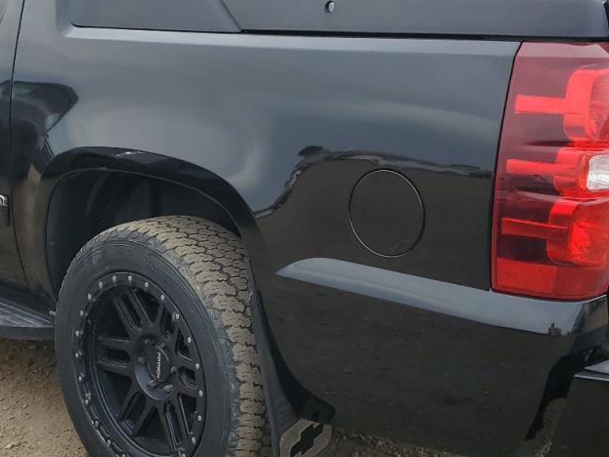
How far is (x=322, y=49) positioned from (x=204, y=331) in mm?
768

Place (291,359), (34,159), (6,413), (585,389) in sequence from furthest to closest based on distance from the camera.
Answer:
(6,413) → (34,159) → (291,359) → (585,389)

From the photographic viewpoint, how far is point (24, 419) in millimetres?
3169

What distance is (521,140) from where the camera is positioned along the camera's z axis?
1775 mm

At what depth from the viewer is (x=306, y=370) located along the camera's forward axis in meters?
2.20

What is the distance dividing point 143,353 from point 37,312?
597 mm

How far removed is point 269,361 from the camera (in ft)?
7.40

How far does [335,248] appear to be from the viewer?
2.04 meters

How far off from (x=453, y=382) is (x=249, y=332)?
22.2 inches

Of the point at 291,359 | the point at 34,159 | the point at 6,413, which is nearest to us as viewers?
the point at 291,359

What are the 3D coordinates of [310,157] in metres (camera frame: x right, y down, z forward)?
(0.01, -0.16, 2.04)

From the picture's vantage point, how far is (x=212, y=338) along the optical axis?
89.5 inches

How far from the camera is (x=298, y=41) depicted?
2085 mm

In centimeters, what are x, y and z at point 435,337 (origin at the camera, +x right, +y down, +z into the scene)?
(28, 23, 194)

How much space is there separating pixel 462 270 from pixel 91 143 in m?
1.13

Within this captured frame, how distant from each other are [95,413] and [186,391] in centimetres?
40

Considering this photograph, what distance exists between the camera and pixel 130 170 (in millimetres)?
2435

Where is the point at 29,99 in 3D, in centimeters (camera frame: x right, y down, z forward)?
(-81, -38, 265)

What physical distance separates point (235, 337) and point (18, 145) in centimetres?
96

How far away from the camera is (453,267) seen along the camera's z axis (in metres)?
1.89

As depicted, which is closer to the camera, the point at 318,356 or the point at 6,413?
the point at 318,356

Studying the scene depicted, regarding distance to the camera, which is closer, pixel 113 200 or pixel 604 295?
pixel 604 295

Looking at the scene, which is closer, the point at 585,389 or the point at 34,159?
the point at 585,389
